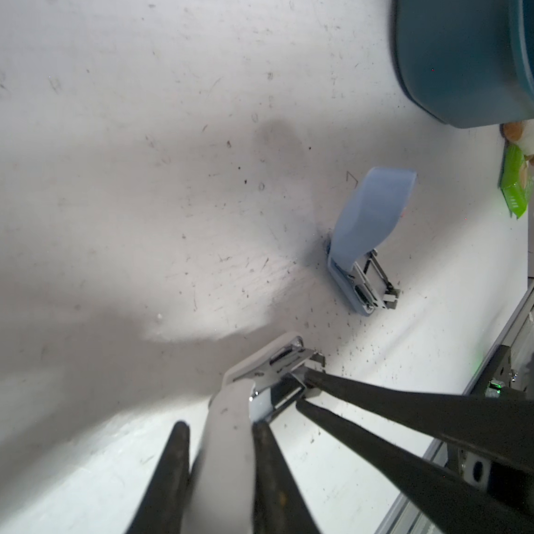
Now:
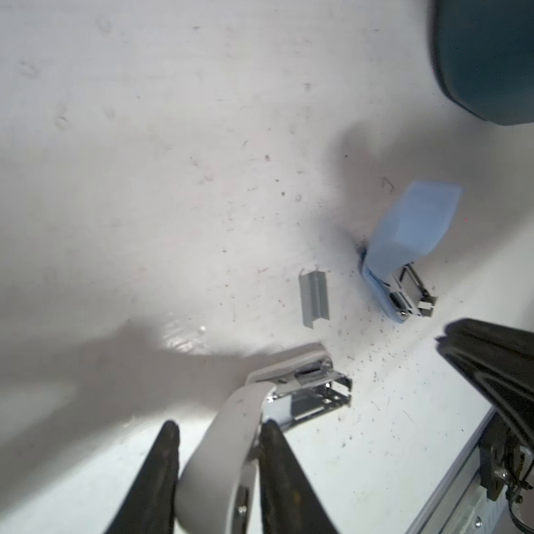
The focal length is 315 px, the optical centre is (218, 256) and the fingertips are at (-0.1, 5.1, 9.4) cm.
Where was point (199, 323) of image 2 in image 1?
[156, 311]
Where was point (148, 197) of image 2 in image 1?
[99, 176]
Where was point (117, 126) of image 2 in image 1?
[64, 99]
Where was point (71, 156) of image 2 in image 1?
[11, 128]
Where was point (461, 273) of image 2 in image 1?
[424, 269]
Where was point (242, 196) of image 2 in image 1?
[202, 181]
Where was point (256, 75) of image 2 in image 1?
[216, 60]
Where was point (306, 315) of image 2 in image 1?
[272, 306]
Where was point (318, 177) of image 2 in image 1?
[281, 167]
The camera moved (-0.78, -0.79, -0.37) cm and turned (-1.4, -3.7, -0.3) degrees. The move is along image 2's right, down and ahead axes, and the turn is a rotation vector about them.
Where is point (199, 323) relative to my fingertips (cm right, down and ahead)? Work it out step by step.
Match in image 1: (156, 311)
Lens distortion: small
Without the rotation = (156, 311) rotated by (1.4, 3.7, 0.3) degrees = (177, 302)
Shift in x = 177 − 199 = -22 px
Pixels from centre = 177 − 218 = -41 px
Depth = (focal length × move right − pixels from centre × move ahead) / shift = (315 × (-0.78) − (-41) × (-0.37)) / (-22) = (-245.7 − 15.17) / (-22) = -260.87 / (-22) = 11.9 cm
Right of the camera = (x − centre x) × depth / focal length = (199 − 218) × 11.9 / 315 = -0.7 cm
Down from the camera = (y − centre y) × depth / focal length = (323 − 256) × 11.9 / 315 = 2.5 cm
Offset = (right, down, depth) − fingertips = (-0.7, 2.5, 11.9) − (-0.1, 5.1, 9.4) = (-0.6, -2.6, 2.5) cm
Between the fingers? no
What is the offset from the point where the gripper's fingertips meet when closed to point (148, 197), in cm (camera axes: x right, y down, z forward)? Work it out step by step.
Match in image 1: (99, 176)
Lens distortion: small
Without the rotation = (99, 176) rotated by (1.4, 3.7, 0.3) degrees = (121, 169)
Shift in y = 169 − 197 = -28 px
Pixels from centre = 169 − 256 = -87 px
Depth = (focal length × move down − pixels from centre × move ahead) / shift = (315 × (-0.79) − (-87) × (-0.37)) / (-28) = (-248.85 − 32.19) / (-28) = -281.04 / (-28) = 10.0 cm
Right of the camera ≈ -2.2 cm
Down from the camera ≈ -1.7 cm
Offset = (right, down, depth) − fingertips = (-2.2, -1.7, 10.0) − (-0.1, 5.1, 9.4) = (-2.1, -6.8, 0.6) cm
Between the fingers? no
